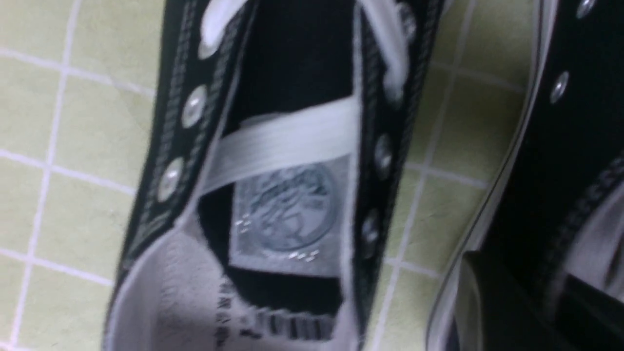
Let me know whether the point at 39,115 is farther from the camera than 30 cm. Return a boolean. false
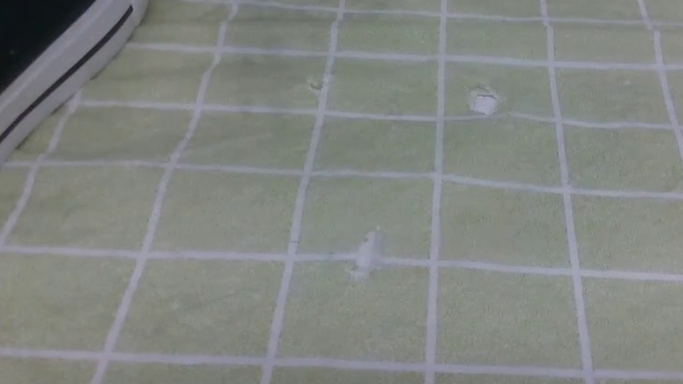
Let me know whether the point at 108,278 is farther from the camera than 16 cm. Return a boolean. true
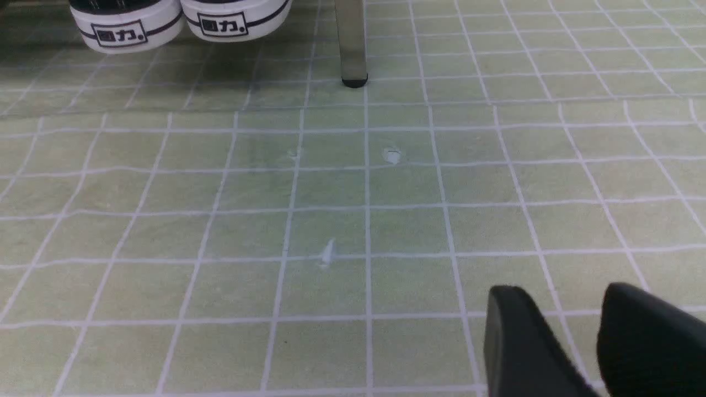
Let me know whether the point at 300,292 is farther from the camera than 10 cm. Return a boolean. true
